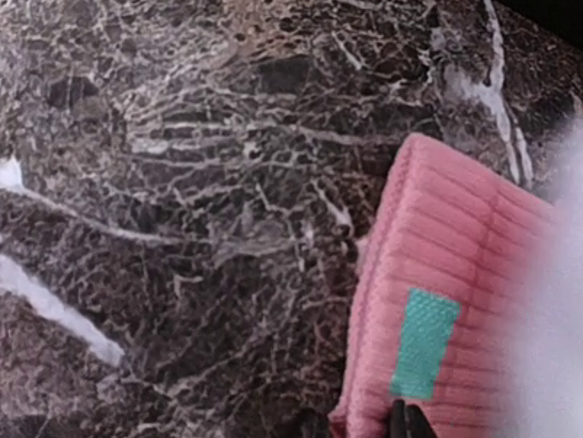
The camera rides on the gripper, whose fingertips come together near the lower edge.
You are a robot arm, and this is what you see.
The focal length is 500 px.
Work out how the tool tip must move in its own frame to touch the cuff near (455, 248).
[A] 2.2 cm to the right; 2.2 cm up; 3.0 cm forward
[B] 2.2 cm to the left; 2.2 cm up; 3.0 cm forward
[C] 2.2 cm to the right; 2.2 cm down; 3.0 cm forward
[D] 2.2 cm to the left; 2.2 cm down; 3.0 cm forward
[A]
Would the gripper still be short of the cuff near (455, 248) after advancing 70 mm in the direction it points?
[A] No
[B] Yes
[A]
